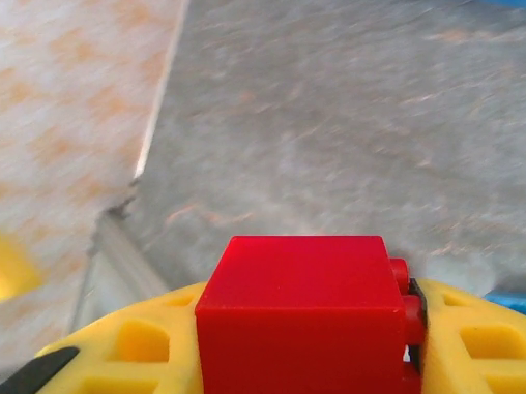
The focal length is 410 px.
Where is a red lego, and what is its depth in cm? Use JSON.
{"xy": [305, 319], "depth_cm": 7.4}
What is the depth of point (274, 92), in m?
0.432
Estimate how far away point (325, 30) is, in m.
0.394
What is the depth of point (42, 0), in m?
0.497
